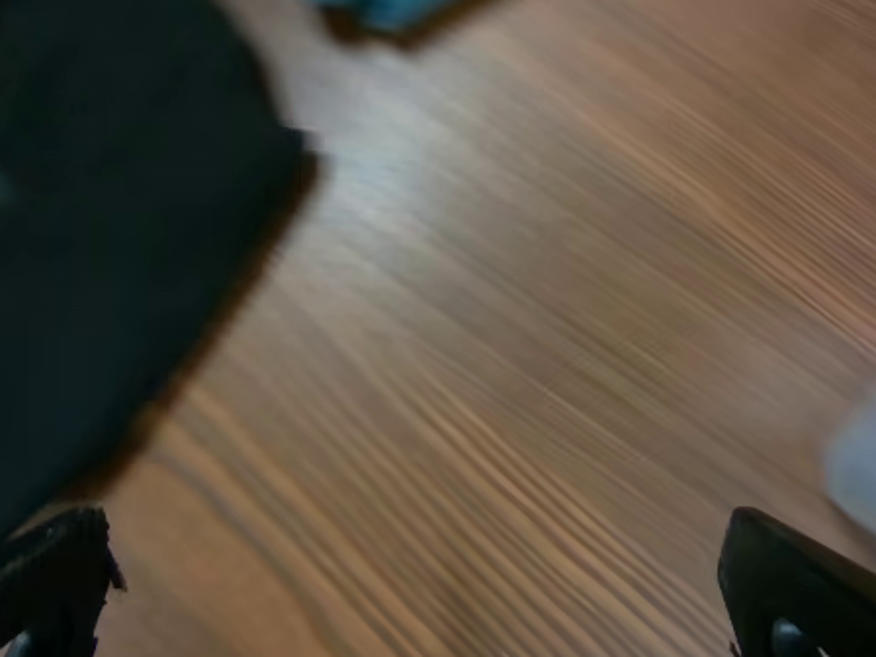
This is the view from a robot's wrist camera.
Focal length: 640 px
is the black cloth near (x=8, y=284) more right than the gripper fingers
no
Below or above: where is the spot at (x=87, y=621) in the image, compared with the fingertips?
below
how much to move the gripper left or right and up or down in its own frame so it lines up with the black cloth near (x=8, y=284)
16.9 cm to the left and 3.0 cm down
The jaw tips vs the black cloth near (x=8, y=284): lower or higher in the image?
lower
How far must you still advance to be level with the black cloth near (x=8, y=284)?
around 16.7 cm
